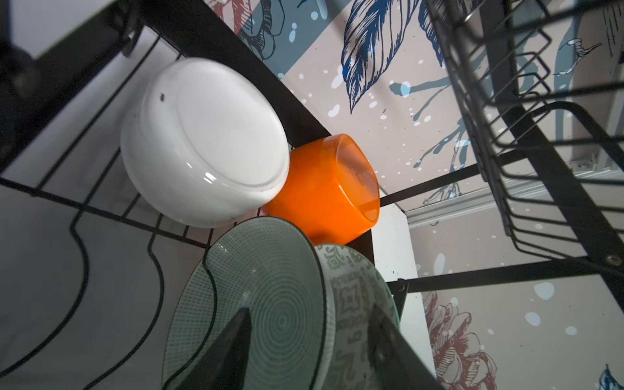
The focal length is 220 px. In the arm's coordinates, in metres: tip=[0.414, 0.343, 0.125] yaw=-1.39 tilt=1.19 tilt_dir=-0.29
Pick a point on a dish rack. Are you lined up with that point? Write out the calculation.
Dish rack: pixel (122, 22)
Going straight down, the gripper lands at: (207, 319)
Error right in the image ≈ -0.102 m
Error up in the image ≈ 0.143 m
Image right, in the arm's axes = (cos(yaw), sin(yaw)) = (cos(-1.39), sin(-1.39)) = (0.180, -0.984)
Image up, in the arm's axes = (-sin(yaw), cos(yaw)) = (0.984, 0.180)
Move = error right × image right + error up × image up = -0.102 × (0.180, -0.984) + 0.143 × (0.984, 0.180) = (0.122, 0.126) m
Goal = tip + move = (0.414, 0.343) + (0.122, 0.126) = (0.536, 0.469) m
Distance to move = √(0.122² + 0.126²) = 0.175 m
Lined up (within 0.02 m)? 0.175 ≥ 0.02, so no
